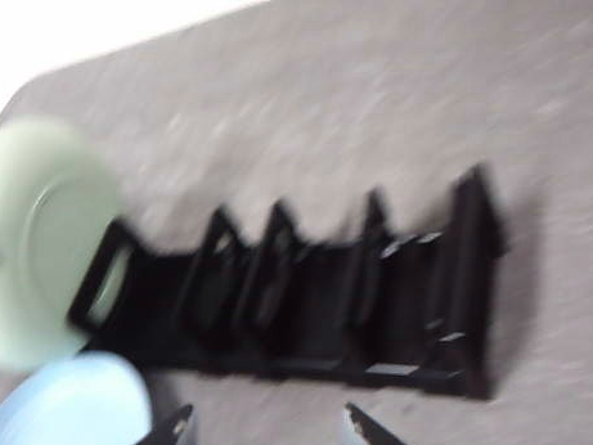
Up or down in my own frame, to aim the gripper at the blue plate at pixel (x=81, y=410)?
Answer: Down
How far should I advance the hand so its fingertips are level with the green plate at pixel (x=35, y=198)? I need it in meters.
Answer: 0.289m
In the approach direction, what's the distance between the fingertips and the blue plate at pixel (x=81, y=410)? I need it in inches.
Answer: 12.5in
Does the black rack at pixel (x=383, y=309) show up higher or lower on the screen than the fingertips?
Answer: Higher
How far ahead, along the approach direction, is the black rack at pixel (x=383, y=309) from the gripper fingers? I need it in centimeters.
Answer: 25.9cm
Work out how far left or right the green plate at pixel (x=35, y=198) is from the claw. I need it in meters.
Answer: Left: 0.162m
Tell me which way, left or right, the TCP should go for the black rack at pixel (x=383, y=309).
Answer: Right
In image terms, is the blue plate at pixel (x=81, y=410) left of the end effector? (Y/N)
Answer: Y
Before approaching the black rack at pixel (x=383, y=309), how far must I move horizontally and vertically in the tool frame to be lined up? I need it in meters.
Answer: Right: 0.080m; down: 0.075m
